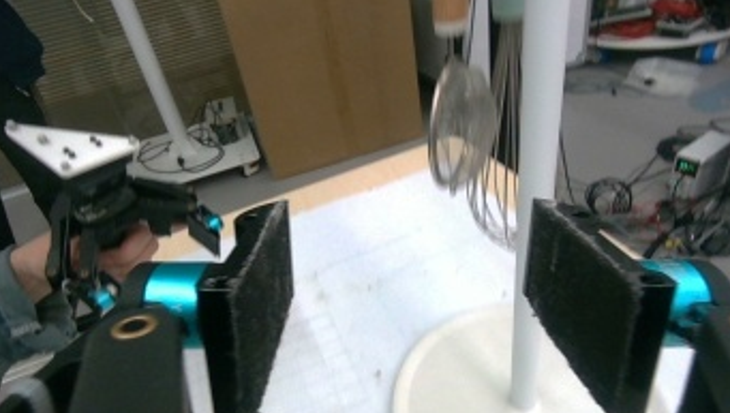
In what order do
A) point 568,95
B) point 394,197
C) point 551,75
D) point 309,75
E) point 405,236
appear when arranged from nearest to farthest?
1. point 551,75
2. point 405,236
3. point 394,197
4. point 309,75
5. point 568,95

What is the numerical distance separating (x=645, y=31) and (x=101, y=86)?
9.182 feet

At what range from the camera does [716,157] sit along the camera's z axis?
1.44 metres

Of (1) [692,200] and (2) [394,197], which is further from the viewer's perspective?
(1) [692,200]

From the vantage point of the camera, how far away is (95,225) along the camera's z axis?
1.244 feet

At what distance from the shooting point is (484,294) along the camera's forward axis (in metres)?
0.48

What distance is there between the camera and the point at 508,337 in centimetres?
42.1

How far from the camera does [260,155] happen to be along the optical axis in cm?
226.6

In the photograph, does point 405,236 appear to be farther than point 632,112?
No

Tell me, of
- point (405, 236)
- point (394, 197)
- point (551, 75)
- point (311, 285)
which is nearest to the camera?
point (551, 75)

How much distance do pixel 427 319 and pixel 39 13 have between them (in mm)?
2495

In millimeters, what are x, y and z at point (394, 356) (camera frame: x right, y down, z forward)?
(28, 142, 437)

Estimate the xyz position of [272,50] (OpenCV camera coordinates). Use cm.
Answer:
(-36.0, -61.0, 182.7)

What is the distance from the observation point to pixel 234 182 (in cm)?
211.6

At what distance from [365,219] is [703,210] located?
50.81 inches

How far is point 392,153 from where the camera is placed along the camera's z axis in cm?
214.1

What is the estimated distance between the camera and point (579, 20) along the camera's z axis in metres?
2.32

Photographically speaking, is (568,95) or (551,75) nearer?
(551,75)

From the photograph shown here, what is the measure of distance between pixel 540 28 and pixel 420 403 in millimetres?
300

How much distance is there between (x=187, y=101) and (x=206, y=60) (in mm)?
239

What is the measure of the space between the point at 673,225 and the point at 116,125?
8.363 feet

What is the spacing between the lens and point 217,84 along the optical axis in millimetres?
2478

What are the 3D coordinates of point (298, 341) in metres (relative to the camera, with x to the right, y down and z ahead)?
(-0.068, 0.138, 0.472)
